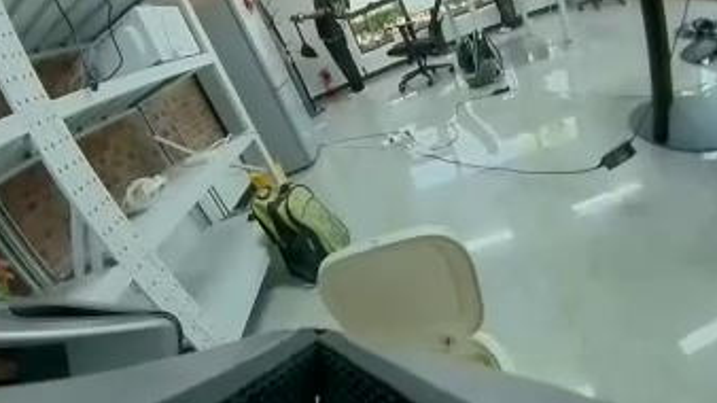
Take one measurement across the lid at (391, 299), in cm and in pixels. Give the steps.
True span ~ 18.0 cm
Endpoints: (334, 314), (476, 278)
Span in the image = sqrt((476 - 334)**2 + (314 - 278)**2) = 146 px
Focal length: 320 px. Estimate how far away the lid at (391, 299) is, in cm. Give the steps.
Depth = focal length * true span / span in the image = 320 * 18.0 / 146 = 39.5 cm
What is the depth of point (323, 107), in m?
4.137
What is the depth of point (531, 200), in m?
1.107
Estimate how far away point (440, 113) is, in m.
2.231
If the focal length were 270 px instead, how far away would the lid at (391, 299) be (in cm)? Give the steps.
Depth = focal length * true span / span in the image = 270 * 18.0 / 146 = 33.3 cm
